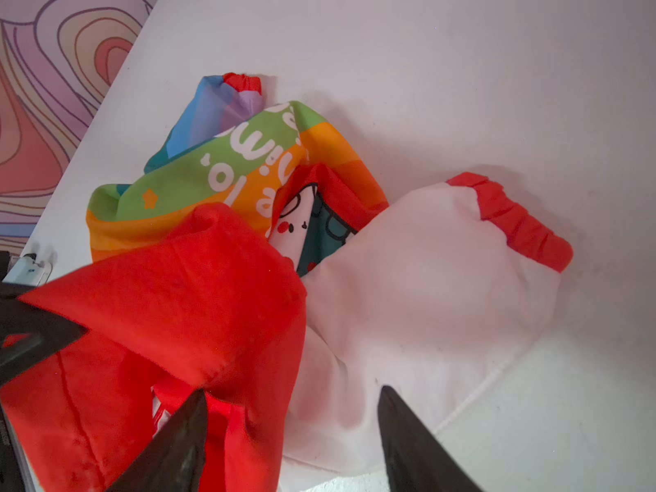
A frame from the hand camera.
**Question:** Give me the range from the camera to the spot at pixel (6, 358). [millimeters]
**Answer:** Roughly 98 millimetres from the viewpoint.

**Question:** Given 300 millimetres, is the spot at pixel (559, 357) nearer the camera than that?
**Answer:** yes

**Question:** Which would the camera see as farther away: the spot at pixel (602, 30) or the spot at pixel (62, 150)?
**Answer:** That's the spot at pixel (62, 150).

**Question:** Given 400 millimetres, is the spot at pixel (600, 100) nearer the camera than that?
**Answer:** yes

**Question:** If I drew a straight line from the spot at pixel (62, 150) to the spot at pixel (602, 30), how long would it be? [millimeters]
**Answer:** Just about 779 millimetres.

